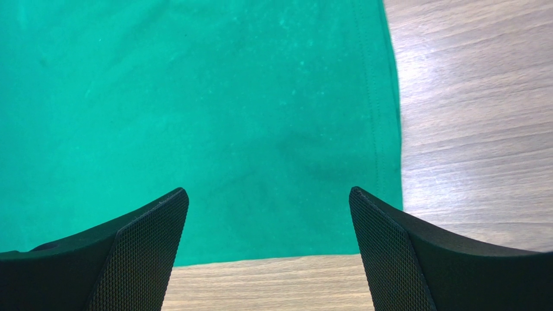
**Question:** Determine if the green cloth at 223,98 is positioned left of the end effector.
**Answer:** yes

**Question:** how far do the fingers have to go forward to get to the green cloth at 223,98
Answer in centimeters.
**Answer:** 14.1

